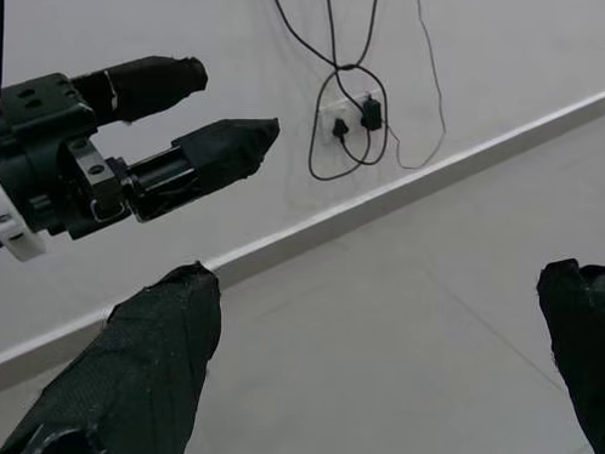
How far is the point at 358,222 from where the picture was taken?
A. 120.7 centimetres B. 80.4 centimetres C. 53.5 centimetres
A. 120.7 centimetres
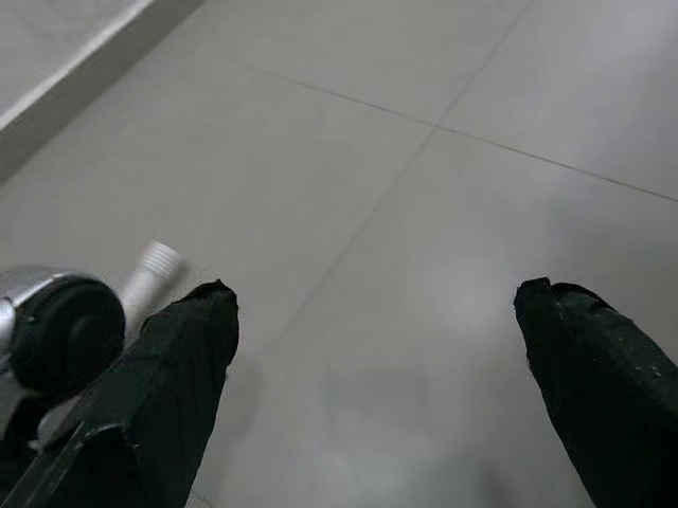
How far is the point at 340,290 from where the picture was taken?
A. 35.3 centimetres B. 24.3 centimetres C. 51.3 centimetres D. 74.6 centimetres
C. 51.3 centimetres
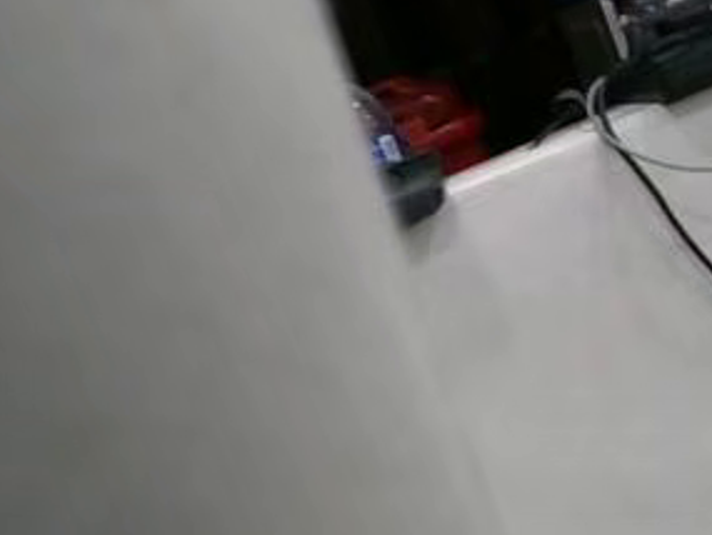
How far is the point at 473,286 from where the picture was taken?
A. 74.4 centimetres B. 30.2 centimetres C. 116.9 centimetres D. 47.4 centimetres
A. 74.4 centimetres
